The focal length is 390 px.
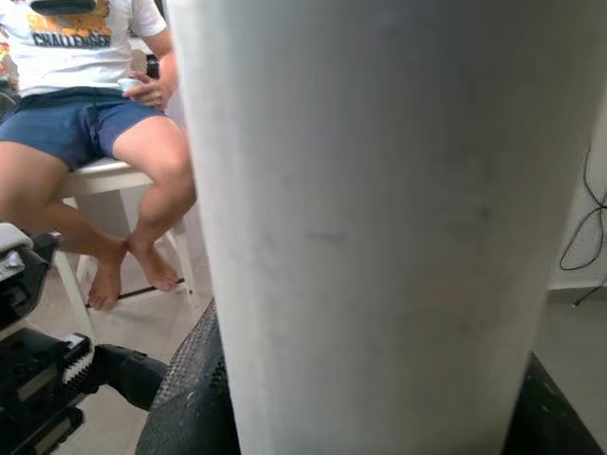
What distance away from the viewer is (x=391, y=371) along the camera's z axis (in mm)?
61

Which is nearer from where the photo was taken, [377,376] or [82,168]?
[377,376]

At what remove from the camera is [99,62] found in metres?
1.040

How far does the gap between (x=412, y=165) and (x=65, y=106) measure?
45.94 inches

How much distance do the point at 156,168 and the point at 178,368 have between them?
3.210 ft

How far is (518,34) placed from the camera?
0.046 metres

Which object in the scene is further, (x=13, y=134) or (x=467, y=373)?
(x=13, y=134)

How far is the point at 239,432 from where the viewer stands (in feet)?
0.216

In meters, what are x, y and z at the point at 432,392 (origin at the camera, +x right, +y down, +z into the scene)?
(0.021, 0.028, 0.062)

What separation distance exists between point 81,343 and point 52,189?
32.90 inches

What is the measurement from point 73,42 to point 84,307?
74.8cm

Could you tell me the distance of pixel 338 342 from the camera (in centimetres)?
6.0

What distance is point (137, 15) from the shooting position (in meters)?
1.072

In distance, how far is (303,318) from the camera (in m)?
0.059

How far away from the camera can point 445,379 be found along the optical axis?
2.42 inches

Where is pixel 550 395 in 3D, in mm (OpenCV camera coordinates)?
(43, 30, 67)

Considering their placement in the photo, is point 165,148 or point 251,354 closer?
point 251,354
